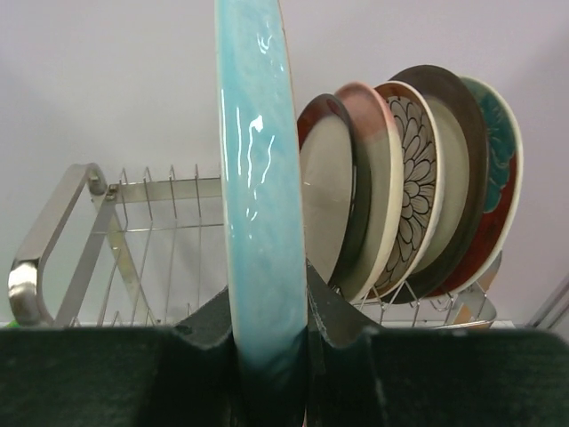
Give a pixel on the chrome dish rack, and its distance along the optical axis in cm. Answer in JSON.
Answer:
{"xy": [53, 240], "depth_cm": 28.0}

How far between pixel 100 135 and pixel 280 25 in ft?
1.411

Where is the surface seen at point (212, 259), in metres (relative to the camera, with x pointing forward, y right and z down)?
(0.596, -0.121, 0.077)

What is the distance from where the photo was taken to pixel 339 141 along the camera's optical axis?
29.4cm

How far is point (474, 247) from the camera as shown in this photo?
0.861 ft

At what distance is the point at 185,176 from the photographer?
0.481m

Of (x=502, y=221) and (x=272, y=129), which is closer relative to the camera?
(x=272, y=129)

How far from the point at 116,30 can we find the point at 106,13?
0.017 metres

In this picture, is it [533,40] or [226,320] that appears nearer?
[226,320]

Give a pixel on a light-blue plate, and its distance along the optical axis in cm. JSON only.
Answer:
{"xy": [258, 177], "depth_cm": 7.4}

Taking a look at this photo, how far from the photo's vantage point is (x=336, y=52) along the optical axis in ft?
1.296

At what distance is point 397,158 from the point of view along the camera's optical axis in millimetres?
240

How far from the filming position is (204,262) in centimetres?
59.9

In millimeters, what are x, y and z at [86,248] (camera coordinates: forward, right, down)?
(343, -195, 34)

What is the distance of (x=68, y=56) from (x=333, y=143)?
1.026ft

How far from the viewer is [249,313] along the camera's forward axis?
0.242 ft

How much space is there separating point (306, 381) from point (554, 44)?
0.502 meters

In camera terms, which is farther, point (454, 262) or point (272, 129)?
point (454, 262)

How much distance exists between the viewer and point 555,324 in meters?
0.690
